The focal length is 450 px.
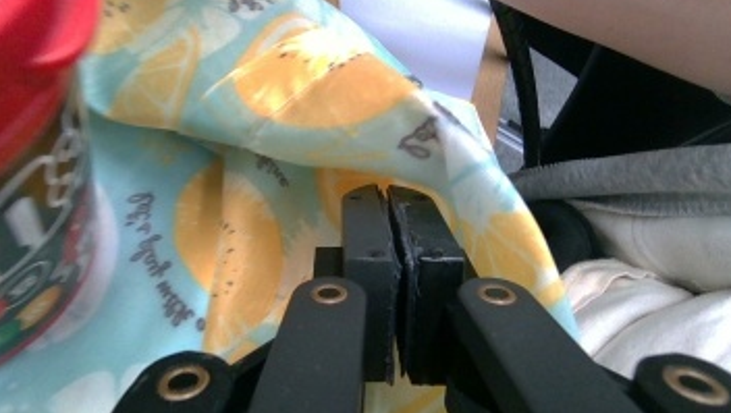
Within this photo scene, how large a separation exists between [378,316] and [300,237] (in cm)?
4.2

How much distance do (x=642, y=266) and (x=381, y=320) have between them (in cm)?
22.9

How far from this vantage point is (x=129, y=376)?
0.298 ft

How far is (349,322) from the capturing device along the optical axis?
6.5cm

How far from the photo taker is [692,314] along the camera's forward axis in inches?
8.31

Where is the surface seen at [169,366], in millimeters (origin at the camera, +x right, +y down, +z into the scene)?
(-27, 22, 59)

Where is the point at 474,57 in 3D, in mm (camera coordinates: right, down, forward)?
(49, -67, 207)

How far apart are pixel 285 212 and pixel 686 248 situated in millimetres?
215

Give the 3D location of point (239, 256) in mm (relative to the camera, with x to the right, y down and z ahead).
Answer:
(-32, 13, 113)

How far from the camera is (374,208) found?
9.6cm

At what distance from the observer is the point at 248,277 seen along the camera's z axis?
111 mm

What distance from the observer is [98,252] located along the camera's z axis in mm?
100

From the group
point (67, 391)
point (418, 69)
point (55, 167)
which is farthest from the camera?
point (418, 69)

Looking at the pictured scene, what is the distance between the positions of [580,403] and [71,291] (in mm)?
93

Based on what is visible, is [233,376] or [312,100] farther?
[312,100]

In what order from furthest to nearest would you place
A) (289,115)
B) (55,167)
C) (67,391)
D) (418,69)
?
(418,69) > (289,115) > (67,391) > (55,167)

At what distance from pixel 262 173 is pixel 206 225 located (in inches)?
0.82

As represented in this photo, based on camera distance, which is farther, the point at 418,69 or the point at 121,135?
the point at 418,69

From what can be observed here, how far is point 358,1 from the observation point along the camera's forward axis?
0.191 m

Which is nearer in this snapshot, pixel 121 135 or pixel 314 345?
pixel 314 345

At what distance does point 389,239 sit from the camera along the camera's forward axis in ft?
0.277

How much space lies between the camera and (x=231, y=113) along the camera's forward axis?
115 millimetres

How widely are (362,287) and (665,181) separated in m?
0.214
